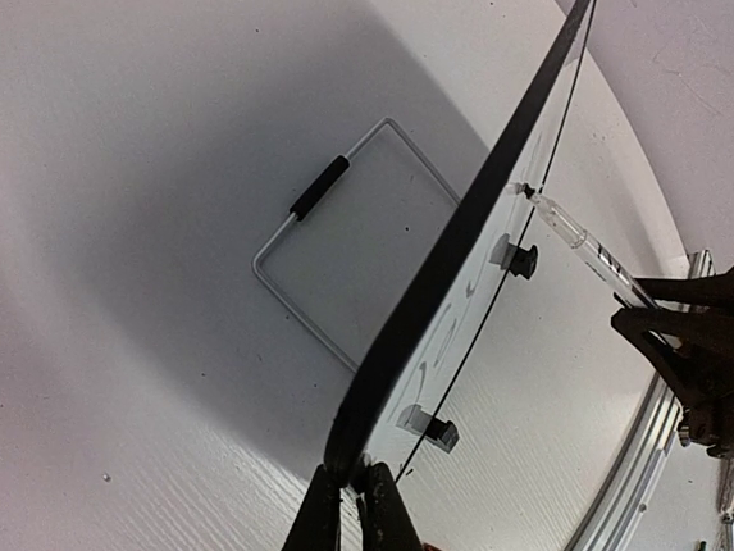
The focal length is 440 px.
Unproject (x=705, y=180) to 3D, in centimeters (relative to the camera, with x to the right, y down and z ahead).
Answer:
(54.6, -14.6, 54.5)

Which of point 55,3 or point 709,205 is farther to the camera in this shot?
point 709,205

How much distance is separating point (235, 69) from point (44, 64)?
0.13 metres

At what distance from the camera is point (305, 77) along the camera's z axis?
11.28 inches

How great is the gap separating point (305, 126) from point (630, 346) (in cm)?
43.2

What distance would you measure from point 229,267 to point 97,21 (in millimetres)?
191

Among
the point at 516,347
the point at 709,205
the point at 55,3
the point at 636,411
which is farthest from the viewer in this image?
the point at 709,205

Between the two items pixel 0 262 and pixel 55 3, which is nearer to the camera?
pixel 0 262

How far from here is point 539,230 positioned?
1.265ft

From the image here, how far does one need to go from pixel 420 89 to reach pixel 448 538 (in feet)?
1.17

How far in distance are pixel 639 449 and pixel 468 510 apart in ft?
0.88

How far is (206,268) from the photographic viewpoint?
0.759 ft

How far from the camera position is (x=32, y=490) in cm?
16.0

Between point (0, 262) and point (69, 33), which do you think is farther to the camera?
point (69, 33)

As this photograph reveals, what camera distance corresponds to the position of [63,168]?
196mm

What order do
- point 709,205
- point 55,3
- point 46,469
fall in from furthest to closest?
point 709,205 > point 55,3 > point 46,469

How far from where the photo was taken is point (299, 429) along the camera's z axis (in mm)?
241

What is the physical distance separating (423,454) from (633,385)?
319 mm

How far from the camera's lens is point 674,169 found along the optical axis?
57.7 centimetres

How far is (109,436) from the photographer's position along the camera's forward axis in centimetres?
18.8

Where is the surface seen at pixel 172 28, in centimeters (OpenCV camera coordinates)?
(-13.1, -16.5, 24.1)

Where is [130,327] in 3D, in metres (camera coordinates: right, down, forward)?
(-0.124, 0.028, 0.204)

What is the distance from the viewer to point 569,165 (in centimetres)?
43.9
